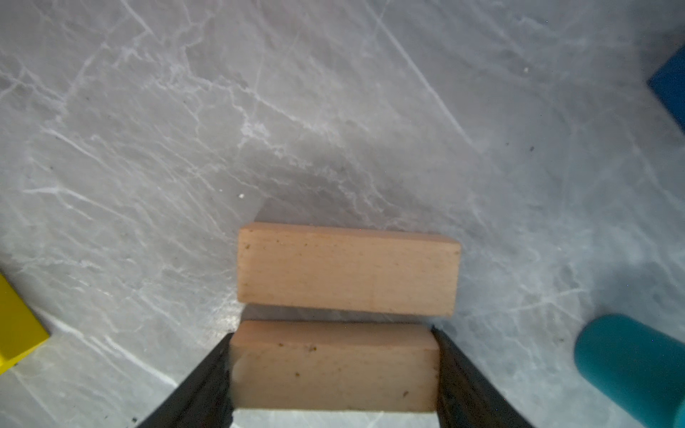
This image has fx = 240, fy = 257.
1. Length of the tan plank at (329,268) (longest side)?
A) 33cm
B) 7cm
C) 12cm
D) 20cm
B
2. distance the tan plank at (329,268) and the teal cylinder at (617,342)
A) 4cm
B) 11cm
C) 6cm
B
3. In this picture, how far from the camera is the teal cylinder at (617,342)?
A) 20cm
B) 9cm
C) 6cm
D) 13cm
B
